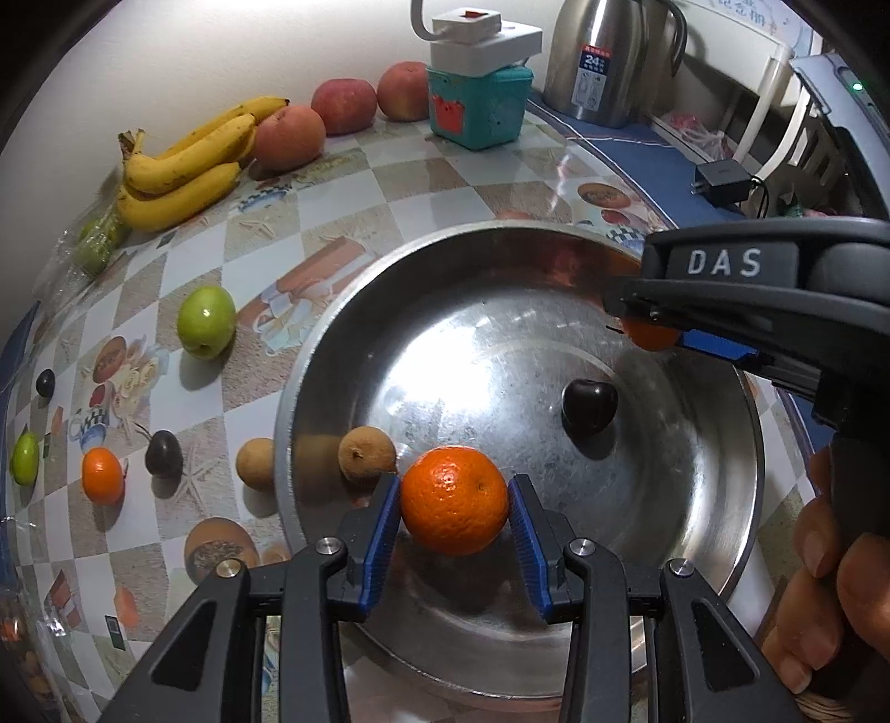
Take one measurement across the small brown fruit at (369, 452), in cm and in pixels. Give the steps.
Real span ≈ 2.6 cm
Edges: (341, 473), (390, 438)
Apparent span = √((390 - 341)² + (473 - 438)²) = 60 px
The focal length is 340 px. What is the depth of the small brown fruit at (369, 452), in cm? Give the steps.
Distance from the camera = focal length × real span / apparent span = 340 × 2.6 / 60 = 14.7 cm
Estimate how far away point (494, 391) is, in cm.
17.0
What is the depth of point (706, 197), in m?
0.265
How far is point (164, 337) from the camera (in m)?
0.182
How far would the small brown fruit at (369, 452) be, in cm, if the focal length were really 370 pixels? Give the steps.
Distance from the camera = focal length × real span / apparent span = 370 × 2.6 / 60 = 16.0 cm
